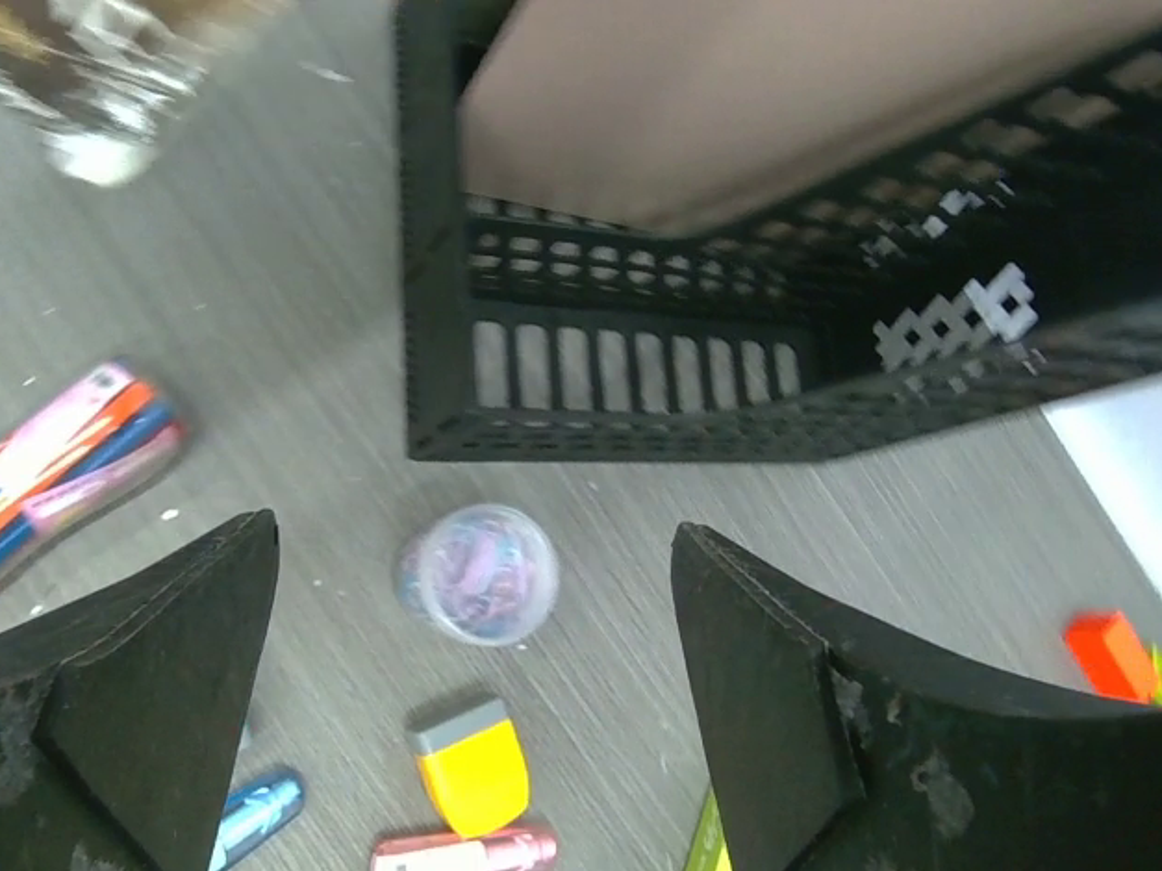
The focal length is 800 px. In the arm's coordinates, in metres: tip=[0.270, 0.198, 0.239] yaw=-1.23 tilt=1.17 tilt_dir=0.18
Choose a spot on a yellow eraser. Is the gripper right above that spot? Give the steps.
Yellow eraser: at (466, 749)
Going straight down, the gripper lands at: (295, 607)
Error right in the image ≈ 0.074 m
Error up in the image ≈ -0.061 m
Image right, in the arm's axes = (cos(yaw), sin(yaw)) = (cos(-1.23), sin(-1.23)) = (0.334, -0.942)
Image up, in the arm's axes = (-sin(yaw), cos(yaw)) = (0.942, 0.334)
Move = error right * image right + error up * image up = 0.074 * (0.334, -0.942) + (-0.061) * (0.942, 0.334) = (-0.033, -0.090) m
Target = tip + move = (0.270, 0.198) + (-0.033, -0.090) = (0.237, 0.108) m
Distance to move = sqrt((-0.033)^2 + (-0.090)^2) = 0.096 m
Lined up (within 0.02 m)? 0.096 >= 0.02, so no
